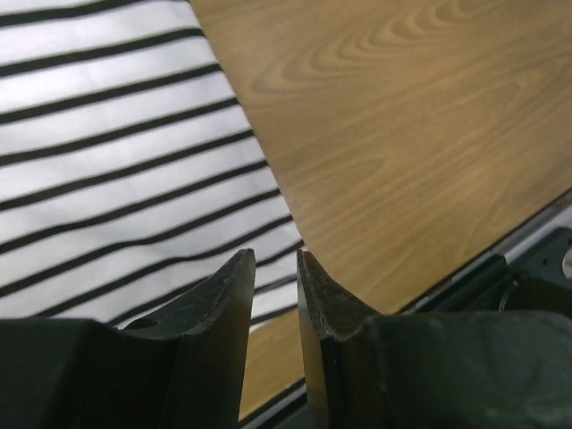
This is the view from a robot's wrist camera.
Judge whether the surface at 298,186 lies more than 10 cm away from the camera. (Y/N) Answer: Y
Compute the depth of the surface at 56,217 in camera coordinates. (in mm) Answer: 168
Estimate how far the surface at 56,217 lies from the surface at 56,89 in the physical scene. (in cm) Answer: 6.0
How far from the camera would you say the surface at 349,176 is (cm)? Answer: 23.5
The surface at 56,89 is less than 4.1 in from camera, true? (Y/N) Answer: N
